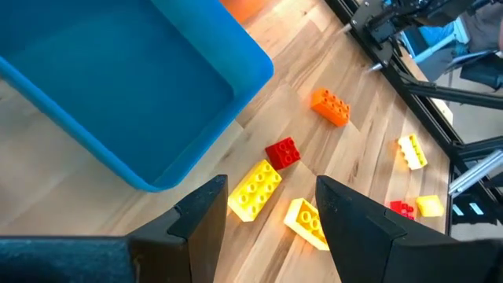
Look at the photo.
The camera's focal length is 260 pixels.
[request] Cropping slivers off the image's lower edge, which object is lost sooner, the red-orange block at (331, 107) or the yellow block at (302, 216)?
[reply] The yellow block
[request] For the red-orange block at (331, 107) to stay on its side of the gripper but get farther away, must it move right or left in the camera's view?
[reply] Right
[request] Should the operator aim the camera further left or right to push the red-orange block at (331, 107) out of the frame sooner?
[reply] Left
[request] If a scanner read this picture from top to bottom, which of the small red block at (284, 154) or the yellow block at (302, 216) would get scanned first?
[reply] The small red block
